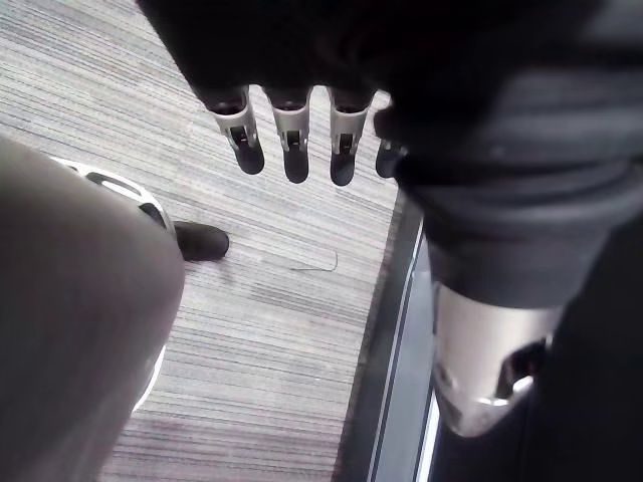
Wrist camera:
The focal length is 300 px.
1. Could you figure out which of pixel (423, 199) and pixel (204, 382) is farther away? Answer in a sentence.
Of pixel (423, 199) and pixel (204, 382), the one farther from the camera is pixel (204, 382).
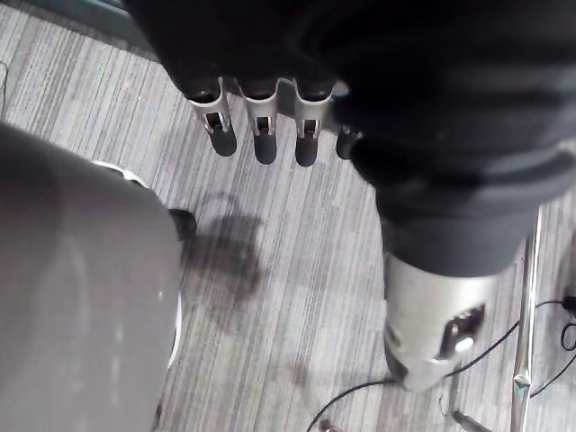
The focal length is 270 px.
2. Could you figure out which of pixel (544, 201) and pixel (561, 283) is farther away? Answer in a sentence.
Of pixel (544, 201) and pixel (561, 283), the one farther from the camera is pixel (561, 283).
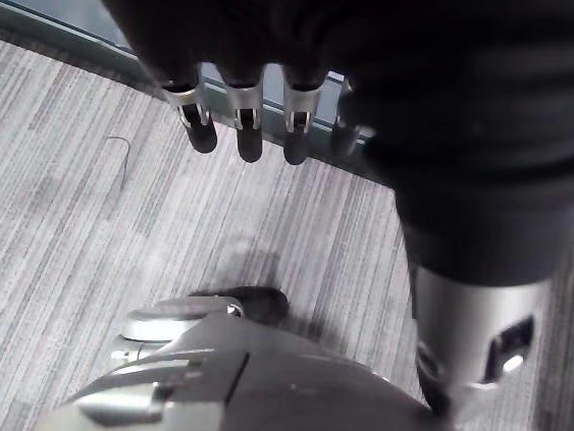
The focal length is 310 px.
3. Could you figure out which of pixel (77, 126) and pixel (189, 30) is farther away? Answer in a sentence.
Of pixel (77, 126) and pixel (189, 30), the one farther from the camera is pixel (77, 126).
